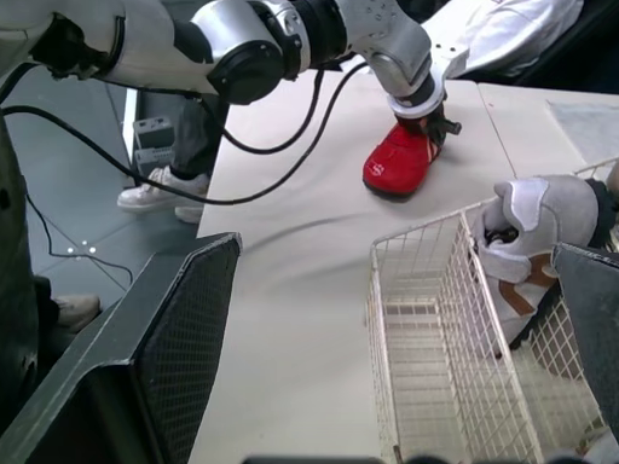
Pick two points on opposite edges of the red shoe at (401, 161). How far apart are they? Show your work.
Real size ≈ 12.2 cm
Endpoints: (376, 193), (441, 112)
Size in pixels = √((441 - 376)² + (193 - 112)²) = 104 px
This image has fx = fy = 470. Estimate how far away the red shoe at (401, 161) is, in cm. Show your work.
Depth = focal length × real size / size in pixels = 470 × 12.2 / 104 = 55.1 cm
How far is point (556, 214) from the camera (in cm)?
27.9
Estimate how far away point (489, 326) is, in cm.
31.6
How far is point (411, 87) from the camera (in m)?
0.487
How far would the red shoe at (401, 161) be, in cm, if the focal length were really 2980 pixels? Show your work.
Depth = focal length × real size / size in pixels = 2980 × 12.2 / 104 = 349.6 cm
